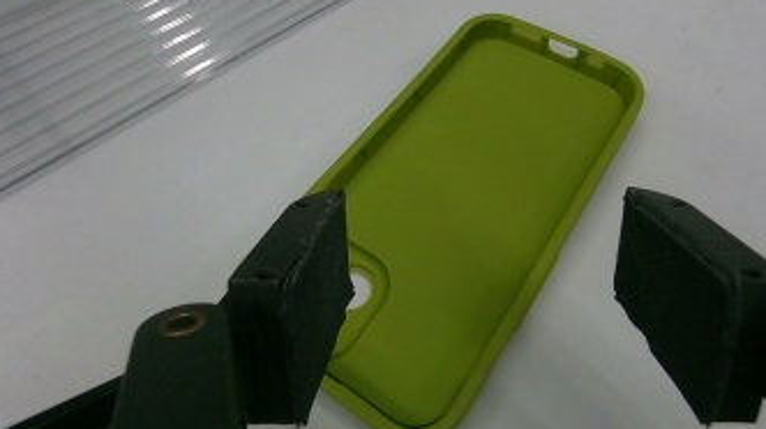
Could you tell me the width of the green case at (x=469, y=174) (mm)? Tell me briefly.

About 76 millimeters.

